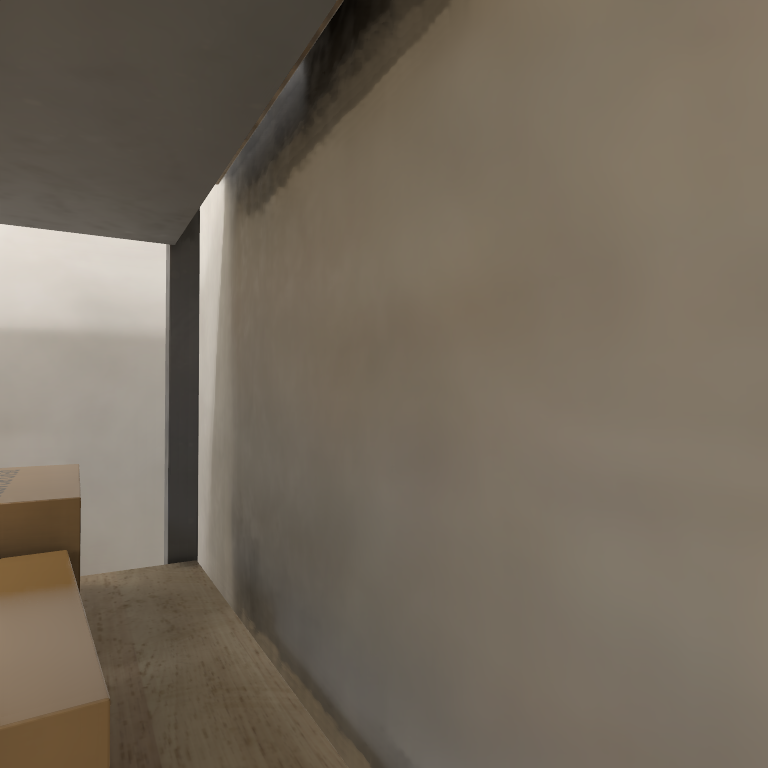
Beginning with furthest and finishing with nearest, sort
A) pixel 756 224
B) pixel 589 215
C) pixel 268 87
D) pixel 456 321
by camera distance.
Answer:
pixel 268 87, pixel 456 321, pixel 589 215, pixel 756 224

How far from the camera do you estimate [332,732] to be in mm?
557

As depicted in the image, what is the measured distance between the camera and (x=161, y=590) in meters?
0.72

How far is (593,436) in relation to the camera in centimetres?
28.0

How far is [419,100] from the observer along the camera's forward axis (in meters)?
0.43

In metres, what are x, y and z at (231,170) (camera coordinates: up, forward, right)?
(0.360, 0.944, -0.257)

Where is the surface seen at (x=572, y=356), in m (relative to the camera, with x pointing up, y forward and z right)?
(0.014, 0.292, 0.099)

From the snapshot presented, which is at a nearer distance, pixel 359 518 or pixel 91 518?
pixel 359 518

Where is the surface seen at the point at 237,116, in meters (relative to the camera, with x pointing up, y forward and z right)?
(0.218, 0.456, -0.119)

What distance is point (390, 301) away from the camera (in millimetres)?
462

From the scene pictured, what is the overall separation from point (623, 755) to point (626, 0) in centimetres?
35.7

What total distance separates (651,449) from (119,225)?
72.9 centimetres

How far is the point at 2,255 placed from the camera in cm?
107.0

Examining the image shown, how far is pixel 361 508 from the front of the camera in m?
0.51

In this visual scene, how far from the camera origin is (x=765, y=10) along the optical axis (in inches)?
8.34

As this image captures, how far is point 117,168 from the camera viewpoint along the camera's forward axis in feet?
1.84

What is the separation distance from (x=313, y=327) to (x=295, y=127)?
0.25 m

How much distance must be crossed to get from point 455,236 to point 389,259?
9.2 cm

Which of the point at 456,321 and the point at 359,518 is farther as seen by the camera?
the point at 359,518

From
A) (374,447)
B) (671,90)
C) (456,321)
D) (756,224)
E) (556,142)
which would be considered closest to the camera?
(756,224)

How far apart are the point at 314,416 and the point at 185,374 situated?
0.34 metres

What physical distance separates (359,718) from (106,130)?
1.848 ft

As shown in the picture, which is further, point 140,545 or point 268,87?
point 140,545
